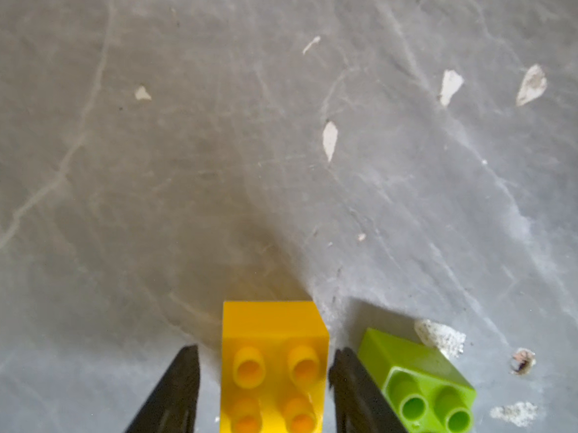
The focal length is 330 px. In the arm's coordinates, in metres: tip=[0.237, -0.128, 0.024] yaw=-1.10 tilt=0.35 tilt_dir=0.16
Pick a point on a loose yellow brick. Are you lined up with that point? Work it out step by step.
Loose yellow brick: pixel (272, 369)
Going straight down, the gripper lands at: (261, 366)
Gap right in the picture: about 0.003 m
Gap up in the picture: about 0.001 m
Picture right, in the arm's axes = (cos(yaw), sin(yaw)) = (cos(-1.10), sin(-1.10)) = (0.454, -0.891)
Picture up, in the arm's axes = (-sin(yaw), cos(yaw)) = (0.891, 0.454)
Move = gap right * picture right + gap up * picture up = 0.003 * (0.454, -0.891) + 0.001 * (0.891, 0.454) = (0.002, -0.002) m
New position = tip + move = (0.237, -0.128) + (0.002, -0.002) = (0.239, -0.130) m
Distance to move = sqrt(0.002^2 + (-0.002)^2) = 0.003 m
Lined up (within 0.02 m)? 0.003 < 0.02, so yes
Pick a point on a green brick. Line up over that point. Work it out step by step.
Green brick: pixel (420, 384)
Going straight down, the gripper lands at: (261, 366)
Gap right in the picture: about 0.050 m
Gap up in the picture: about -0.011 m
Picture right, in the arm's axes = (cos(yaw), sin(yaw)) = (cos(-1.10), sin(-1.10)) = (0.454, -0.891)
Picture up, in the arm's axes = (-sin(yaw), cos(yaw)) = (0.891, 0.454)
Move = gap right * picture right + gap up * picture up = 0.050 * (0.454, -0.891) + (-0.011) * (0.891, 0.454) = (0.013, -0.050) m
New position = tip + move = (0.237, -0.128) + (0.013, -0.050) = (0.250, -0.178) m
Distance to move = sqrt(0.013^2 + (-0.050)^2) = 0.052 m
Lined up to begin with (within 0.02 m)? 0.052 >= 0.02, so no
